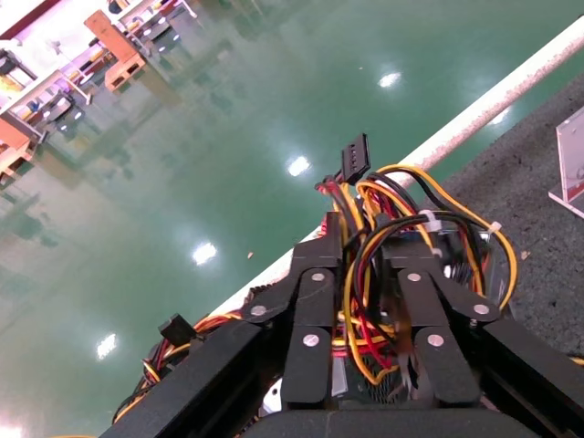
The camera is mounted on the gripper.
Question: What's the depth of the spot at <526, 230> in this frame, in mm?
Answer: 369 millimetres

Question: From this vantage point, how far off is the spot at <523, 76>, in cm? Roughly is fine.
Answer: 41 centimetres

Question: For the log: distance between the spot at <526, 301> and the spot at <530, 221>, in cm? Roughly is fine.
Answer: 9 centimetres

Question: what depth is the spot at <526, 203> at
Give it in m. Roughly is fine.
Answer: 0.39 metres

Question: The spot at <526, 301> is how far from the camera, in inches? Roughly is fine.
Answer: 13 inches

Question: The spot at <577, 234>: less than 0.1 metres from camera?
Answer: no

